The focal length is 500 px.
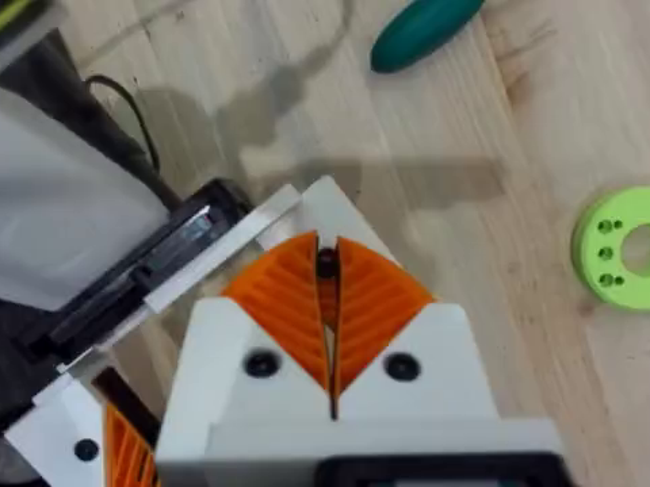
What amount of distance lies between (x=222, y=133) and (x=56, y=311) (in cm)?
21.3

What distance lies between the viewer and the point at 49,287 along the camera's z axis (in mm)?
168

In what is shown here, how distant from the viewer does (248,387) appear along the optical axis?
4.47 inches

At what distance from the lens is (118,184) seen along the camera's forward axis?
16.1 centimetres

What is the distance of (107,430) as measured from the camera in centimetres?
20.9

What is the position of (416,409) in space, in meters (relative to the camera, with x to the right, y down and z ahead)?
(0.020, 0.036, 0.107)

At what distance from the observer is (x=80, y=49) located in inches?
14.17

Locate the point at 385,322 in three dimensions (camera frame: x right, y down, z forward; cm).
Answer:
(1.6, 2.2, 13.5)

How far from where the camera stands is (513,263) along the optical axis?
1.225 ft

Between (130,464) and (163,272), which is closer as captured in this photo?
(163,272)

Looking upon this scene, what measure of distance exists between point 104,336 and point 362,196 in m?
0.214

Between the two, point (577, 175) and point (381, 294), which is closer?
point (381, 294)

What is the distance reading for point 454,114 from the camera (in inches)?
14.11

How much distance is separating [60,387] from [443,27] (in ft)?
0.988

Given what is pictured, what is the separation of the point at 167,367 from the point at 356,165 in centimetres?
21.9

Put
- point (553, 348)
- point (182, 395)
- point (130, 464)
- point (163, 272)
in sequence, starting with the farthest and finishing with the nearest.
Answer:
point (553, 348), point (130, 464), point (163, 272), point (182, 395)

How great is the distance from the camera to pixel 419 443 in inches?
3.83

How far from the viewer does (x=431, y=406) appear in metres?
0.108

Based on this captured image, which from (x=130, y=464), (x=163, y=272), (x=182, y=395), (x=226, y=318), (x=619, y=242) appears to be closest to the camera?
(x=182, y=395)

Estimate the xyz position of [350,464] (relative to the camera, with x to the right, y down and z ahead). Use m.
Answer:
(0.005, 0.041, 0.093)

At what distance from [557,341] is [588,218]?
0.097 metres

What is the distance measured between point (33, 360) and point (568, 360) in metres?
0.359

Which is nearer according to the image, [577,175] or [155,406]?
[577,175]
